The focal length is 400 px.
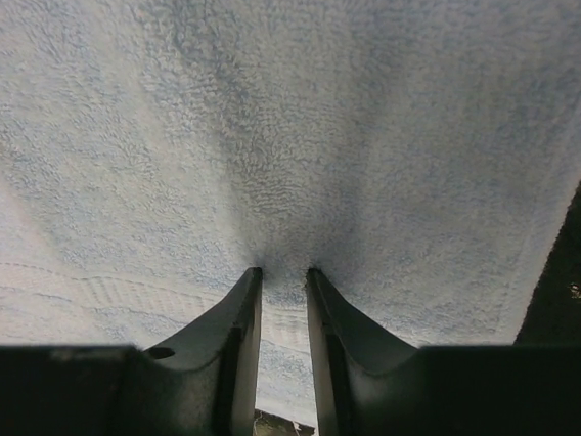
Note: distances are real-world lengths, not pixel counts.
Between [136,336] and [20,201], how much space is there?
0.290 feet

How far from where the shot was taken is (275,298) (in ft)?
0.523

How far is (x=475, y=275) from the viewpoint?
12.7cm

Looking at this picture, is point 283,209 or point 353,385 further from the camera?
point 283,209

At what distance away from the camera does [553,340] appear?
0.134 metres

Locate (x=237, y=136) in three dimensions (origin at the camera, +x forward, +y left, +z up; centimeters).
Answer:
(12.0, 1.6, 2.4)

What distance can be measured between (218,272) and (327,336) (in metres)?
0.076

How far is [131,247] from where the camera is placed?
0.547 feet

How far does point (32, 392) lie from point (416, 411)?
0.036 m

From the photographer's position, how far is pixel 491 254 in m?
0.121

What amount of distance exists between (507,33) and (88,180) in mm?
141

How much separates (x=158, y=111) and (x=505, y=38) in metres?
0.094

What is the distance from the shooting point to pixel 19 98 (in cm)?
13.6

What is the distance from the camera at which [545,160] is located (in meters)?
0.100

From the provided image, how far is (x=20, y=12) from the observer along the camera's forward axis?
116mm

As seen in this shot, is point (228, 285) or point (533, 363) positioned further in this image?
point (228, 285)

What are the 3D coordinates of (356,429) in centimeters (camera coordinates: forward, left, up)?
(5.8, -1.0, -3.1)

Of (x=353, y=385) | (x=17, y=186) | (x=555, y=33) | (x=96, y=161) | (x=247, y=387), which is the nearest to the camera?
(x=353, y=385)

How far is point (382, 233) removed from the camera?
12.7cm

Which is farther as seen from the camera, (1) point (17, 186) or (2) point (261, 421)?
(2) point (261, 421)

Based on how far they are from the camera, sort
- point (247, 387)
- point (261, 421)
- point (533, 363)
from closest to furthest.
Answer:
point (533, 363) → point (247, 387) → point (261, 421)

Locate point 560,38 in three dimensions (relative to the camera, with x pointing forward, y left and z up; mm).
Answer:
(85, -57, 38)

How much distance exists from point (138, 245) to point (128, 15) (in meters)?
0.089
